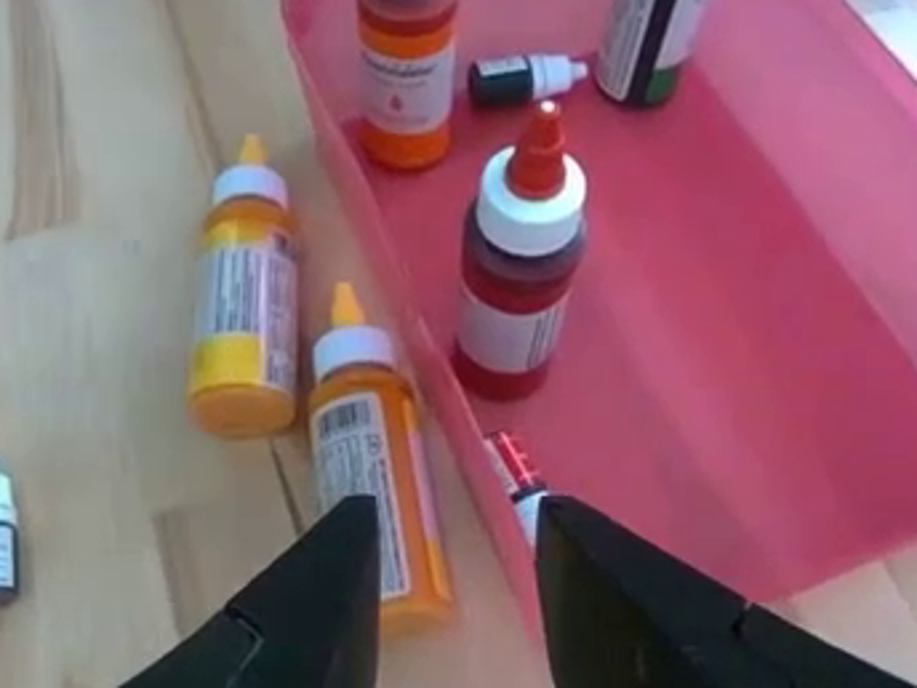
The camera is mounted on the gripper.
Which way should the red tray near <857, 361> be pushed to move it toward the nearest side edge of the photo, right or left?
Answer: right
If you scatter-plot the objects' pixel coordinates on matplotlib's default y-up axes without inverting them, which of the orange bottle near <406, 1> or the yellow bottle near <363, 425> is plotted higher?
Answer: the yellow bottle
